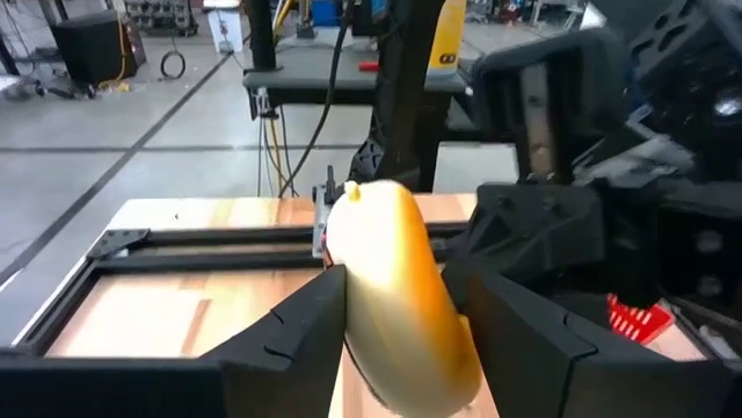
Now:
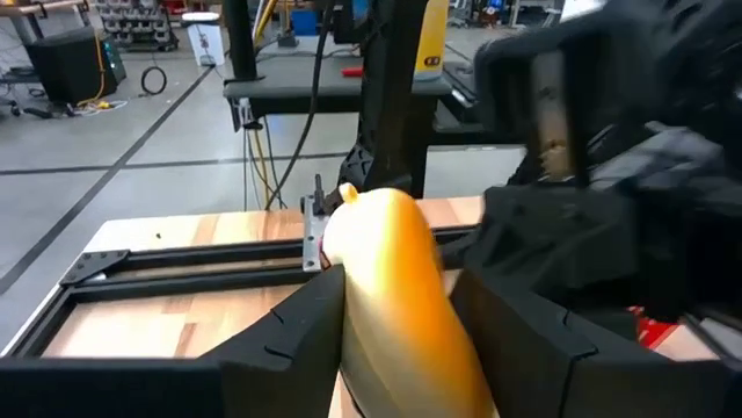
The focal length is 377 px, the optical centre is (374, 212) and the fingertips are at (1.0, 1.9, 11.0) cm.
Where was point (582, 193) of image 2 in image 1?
[560, 189]
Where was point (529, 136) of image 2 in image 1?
[518, 138]
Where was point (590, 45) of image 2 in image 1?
[571, 60]
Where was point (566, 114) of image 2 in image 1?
[549, 120]
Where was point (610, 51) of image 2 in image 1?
[583, 67]
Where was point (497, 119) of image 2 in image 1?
[492, 122]
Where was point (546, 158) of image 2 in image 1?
[533, 158]
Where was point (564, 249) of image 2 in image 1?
[541, 237]
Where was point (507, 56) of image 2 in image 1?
[498, 68]
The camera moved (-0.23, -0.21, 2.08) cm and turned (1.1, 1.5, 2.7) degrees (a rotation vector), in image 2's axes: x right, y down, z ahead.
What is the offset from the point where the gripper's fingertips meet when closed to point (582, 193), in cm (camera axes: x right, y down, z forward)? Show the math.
Match in image 1: (560, 189)
Lens distortion: small
Corrected for the turn = (560, 189) rotated by (-1.1, -1.5, -2.7) degrees = (547, 188)
Parallax in x = 547 - 582 = -35 px
Pixels from centre = 547 - 374 = 173 px
Depth = (focal length × move right - pixels from centre × move ahead) / parallax = (377 × (-0.23) - 173 × 2.08) / (-35) = (-86.71 - 359.84) / (-35) = -446.55 / (-35) = 12.8 cm
Right of the camera = (x - centre x) × depth / focal length = (582 - 374) × 12.8 / 377 = 7.1 cm
Down from the camera = (y - centre y) × depth / focal length = (193 - 212) × 12.8 / 377 = -0.6 cm
From the fingertips = (right, down, depth) - fingertips = (7.1, -0.6, 12.8) - (1.0, 1.9, 11.0) = (6.1, -2.5, 1.8) cm
Between the fingers? no
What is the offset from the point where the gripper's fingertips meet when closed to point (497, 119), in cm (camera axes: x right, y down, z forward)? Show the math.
Match in image 1: (492, 122)
Lens distortion: small
Corrected for the turn = (492, 122) rotated by (-1.1, -1.5, -2.7) degrees = (477, 125)
Parallax in x = 477 - 497 = -20 px
Pixels from centre = 477 - 374 = 103 px
Depth = (focal length × move right - pixels from centre × move ahead) / parallax = (377 × (-0.23) - 103 × 2.08) / (-20) = (-86.71 - 214.24) / (-20) = -300.95 / (-20) = 15.0 cm
Right of the camera = (x - centre x) × depth / focal length = (497 - 374) × 15.0 / 377 = 4.9 cm
Down from the camera = (y - centre y) × depth / focal length = (119 - 212) × 15.0 / 377 = -3.7 cm
From the fingertips = (right, down, depth) - fingertips = (4.9, -3.7, 15.0) - (1.0, 1.9, 11.0) = (3.9, -5.6, 4.0) cm
Between the fingers? no
